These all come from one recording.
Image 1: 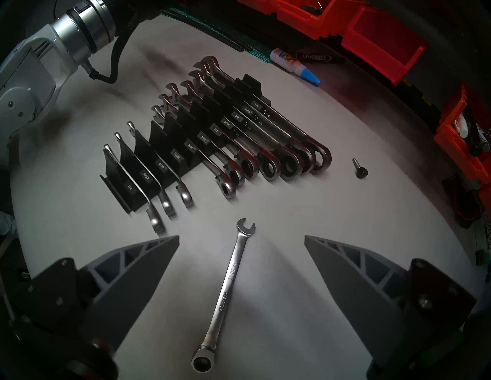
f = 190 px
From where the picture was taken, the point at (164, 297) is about 15.4 centimetres away.
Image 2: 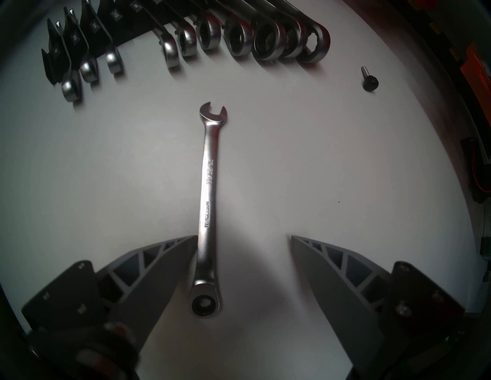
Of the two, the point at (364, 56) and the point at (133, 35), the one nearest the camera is the point at (133, 35).
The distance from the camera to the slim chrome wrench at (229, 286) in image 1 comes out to 16.5 centimetres.
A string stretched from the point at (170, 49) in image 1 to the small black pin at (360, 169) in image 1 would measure 39.0 centimetres.
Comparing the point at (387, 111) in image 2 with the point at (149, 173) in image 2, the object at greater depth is the point at (387, 111) in image 2.
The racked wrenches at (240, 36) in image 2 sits 13.9 centimetres from the camera.
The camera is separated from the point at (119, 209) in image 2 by 11.3 centimetres.
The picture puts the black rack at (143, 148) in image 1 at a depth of 18.7 centimetres.
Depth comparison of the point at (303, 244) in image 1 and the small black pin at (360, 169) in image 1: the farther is the small black pin at (360, 169) in image 1.
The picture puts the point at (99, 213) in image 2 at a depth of 11.0 centimetres.
